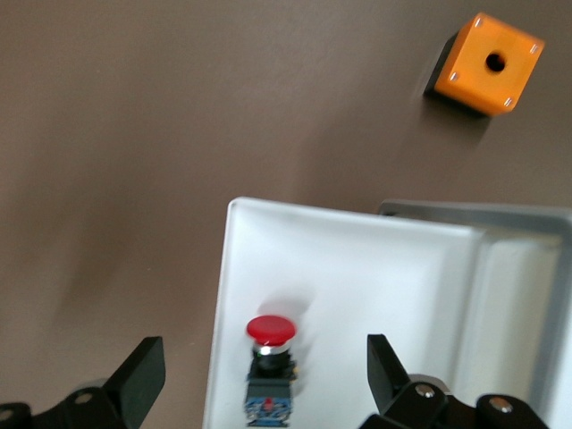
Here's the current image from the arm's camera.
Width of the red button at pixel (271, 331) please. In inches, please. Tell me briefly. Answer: About 1.4 in, judging by the image.
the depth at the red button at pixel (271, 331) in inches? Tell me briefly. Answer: 9.9 in, roughly.
